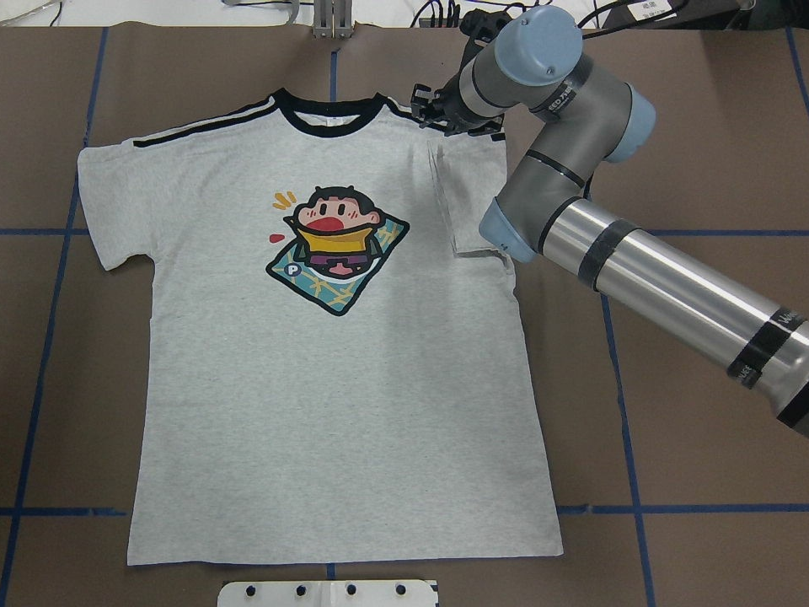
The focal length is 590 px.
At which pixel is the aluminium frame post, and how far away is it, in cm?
(332, 18), 99.1 cm
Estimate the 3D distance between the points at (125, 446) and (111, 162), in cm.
44.5
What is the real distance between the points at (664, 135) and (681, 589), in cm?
68.6
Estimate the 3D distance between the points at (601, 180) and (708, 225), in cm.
17.3
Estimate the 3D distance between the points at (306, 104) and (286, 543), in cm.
67.6
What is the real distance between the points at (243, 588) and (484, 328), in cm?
46.5
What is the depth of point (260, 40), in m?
1.03
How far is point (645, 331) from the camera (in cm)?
85.0
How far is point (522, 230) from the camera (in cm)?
65.9
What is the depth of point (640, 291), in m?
0.57
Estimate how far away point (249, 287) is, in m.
0.86
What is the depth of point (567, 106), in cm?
62.8
